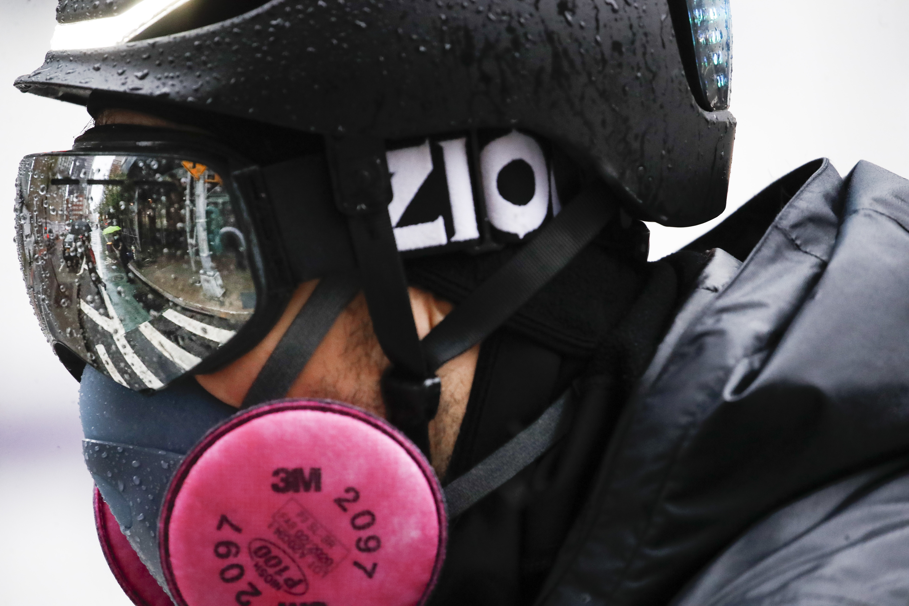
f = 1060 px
Operator: What is the depth value of the surface at x=292, y=328? Use metres. Leave out the unit.
Robot: 0.341
Operator: Length of the straight line joining the goggle lens near x=134, y=261 and the black strap buckle near x=412, y=404? Use metres. Leave out the unit.
Robot: 0.100
Operator: the depth at the surface at x=134, y=170? Use metres. Leave out the unit.
Robot: 0.331
Operator: At what distance from the camera does the black strap buckle appear? Use metres. Leave out the unit.
Robot: 0.338
Operator: Let me check the distance from the surface at x=292, y=328 to the surface at x=134, y=170. Use metres. Leave out the unit.
Robot: 0.070
Operator: Camera-to-surface at x=267, y=249 range? Use metres. Leave out the unit.
Robot: 0.327
Operator: How far from the camera would you say the goggle lens is? Use metres. Leave out the unit.
Robot: 0.339
Operator: Let me check the distance from the surface at x=339, y=147 to the surface at x=267, y=249. Use metres. Leave out the unit.
Robot: 0.039
